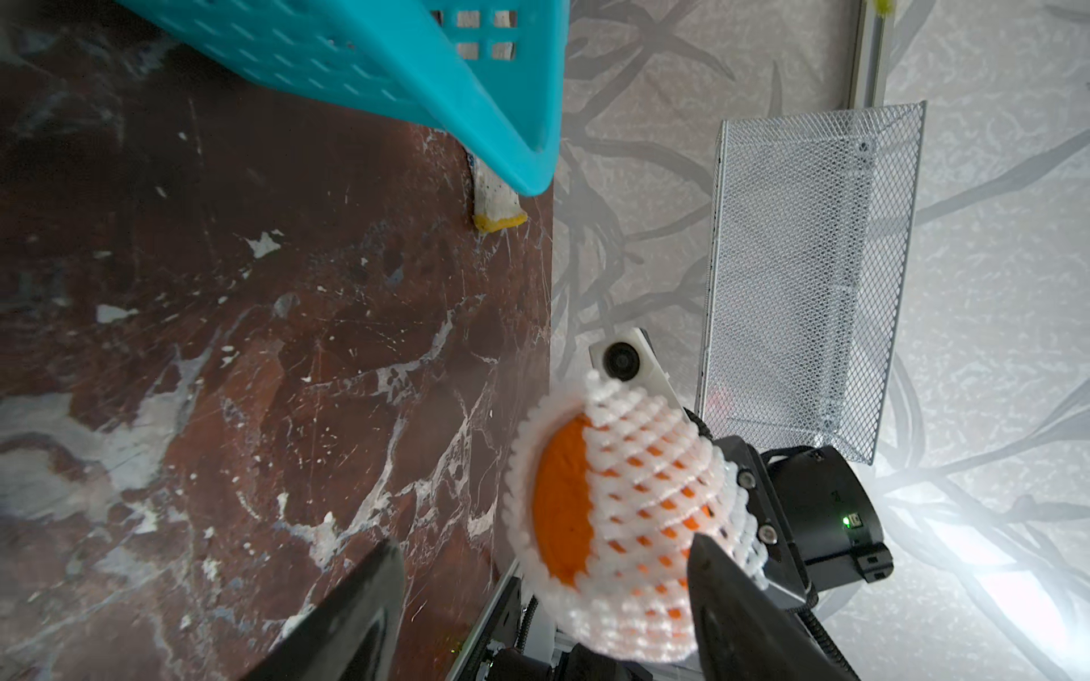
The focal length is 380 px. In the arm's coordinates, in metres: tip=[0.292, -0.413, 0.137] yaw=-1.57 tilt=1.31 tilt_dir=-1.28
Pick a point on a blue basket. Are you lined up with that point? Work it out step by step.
Blue basket: at (460, 64)
Where the gripper would land, going straight down: (188, 483)
Offset right in the picture ≈ -0.005 m, ignoring height (the point only appears right of the landing spot because of the viewpoint)
Offset up in the picture ≈ 0.103 m
Picture right, in the arm's axes = (cos(yaw), sin(yaw)) = (cos(-1.57), sin(-1.57)) = (0.001, -1.000)
Picture up, in the arm's axes = (-sin(yaw), cos(yaw)) = (1.000, 0.001)
Move = offset right · picture right + offset up · picture up = -0.005 · (0.001, -1.000) + 0.103 · (1.000, 0.001) = (0.103, 0.005) m
Target = tip + move = (0.292, -0.413) + (0.103, 0.005) = (0.395, -0.408) m
Length of the move = √(0.103² + 0.005²) = 0.103 m
Lined up (within 0.02 m)? 0.103 ≥ 0.02, so no
